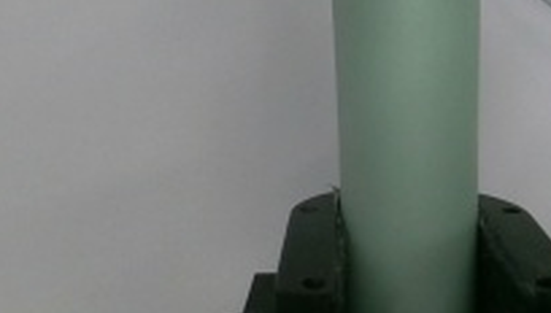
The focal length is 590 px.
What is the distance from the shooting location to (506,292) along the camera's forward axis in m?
0.076

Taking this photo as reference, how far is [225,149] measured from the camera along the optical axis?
14.1 centimetres

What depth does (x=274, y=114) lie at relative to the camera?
0.143m

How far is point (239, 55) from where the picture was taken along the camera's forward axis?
0.484 feet

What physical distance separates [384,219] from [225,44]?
0.078 metres

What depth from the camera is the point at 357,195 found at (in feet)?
0.291

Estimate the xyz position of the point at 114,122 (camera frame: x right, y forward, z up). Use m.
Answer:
(-0.037, 0.143, 0.007)

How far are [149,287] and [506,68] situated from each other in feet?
0.334

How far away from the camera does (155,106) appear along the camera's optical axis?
0.473 ft

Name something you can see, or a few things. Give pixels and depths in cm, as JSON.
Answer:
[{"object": "whisk", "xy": [409, 157], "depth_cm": 8.5}]

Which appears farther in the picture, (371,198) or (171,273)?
(171,273)

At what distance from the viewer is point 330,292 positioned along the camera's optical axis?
0.073 m

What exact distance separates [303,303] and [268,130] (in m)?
0.073

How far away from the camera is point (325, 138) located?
0.141 m

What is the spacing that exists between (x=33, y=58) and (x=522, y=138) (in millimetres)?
120

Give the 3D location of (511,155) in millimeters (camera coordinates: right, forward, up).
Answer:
(58, 140, 0)

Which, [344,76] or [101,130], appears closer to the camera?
[344,76]
